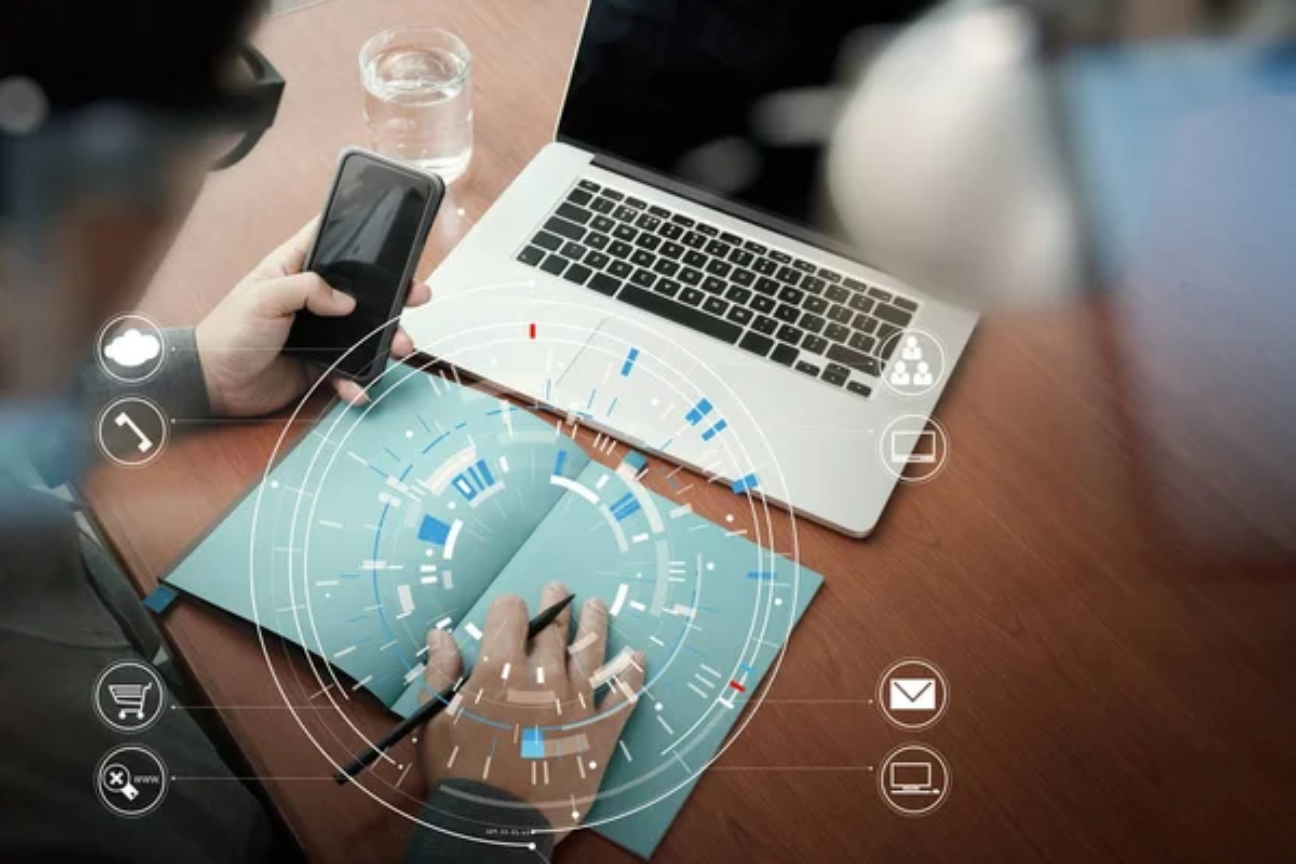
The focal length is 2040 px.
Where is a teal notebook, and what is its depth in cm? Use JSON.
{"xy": [504, 532], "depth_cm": 126.8}
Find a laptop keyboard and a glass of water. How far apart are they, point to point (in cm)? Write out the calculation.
Laptop keyboard: at (722, 284), depth: about 137.6 cm
Glass of water: at (420, 98), depth: about 148.3 cm
Gap in the image plane: about 25.9 cm
Depth gap = 148.3 - 137.6 = 10.7 cm
Total distance = sqrt(gap in the image plane^2 + depth gap^2) = sqrt(25.9^2 + 10.7^2) = 28.0 cm
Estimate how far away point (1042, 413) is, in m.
1.34
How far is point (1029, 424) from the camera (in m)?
1.33
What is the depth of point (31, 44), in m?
1.20
